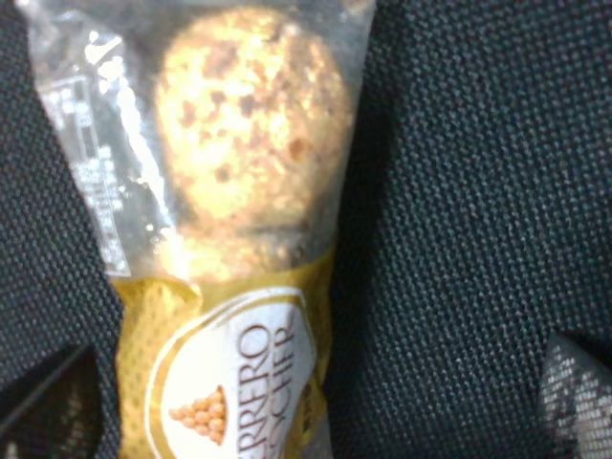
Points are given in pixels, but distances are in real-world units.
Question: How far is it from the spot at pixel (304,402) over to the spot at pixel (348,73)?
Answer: approximately 60 mm

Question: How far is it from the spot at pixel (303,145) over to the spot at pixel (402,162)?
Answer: approximately 33 mm

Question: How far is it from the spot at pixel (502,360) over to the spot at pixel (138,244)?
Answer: approximately 83 mm

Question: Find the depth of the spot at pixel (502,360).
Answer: approximately 127 mm

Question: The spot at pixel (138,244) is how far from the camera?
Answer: approximately 86 mm

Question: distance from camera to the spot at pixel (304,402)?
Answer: approximately 109 mm

